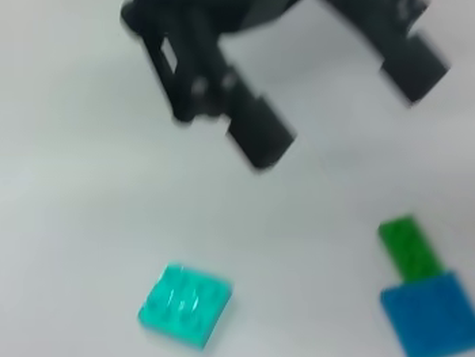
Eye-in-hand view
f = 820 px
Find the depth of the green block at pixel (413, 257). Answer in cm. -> 33.9 centimeters
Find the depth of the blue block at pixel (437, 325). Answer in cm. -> 32.2 centimeters
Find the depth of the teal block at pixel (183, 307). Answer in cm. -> 35.1 centimeters
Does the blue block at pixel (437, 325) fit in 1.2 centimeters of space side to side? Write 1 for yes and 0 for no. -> 0
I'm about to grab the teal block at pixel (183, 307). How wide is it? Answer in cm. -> 3.1 centimeters
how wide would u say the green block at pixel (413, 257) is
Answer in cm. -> 1.5 centimeters
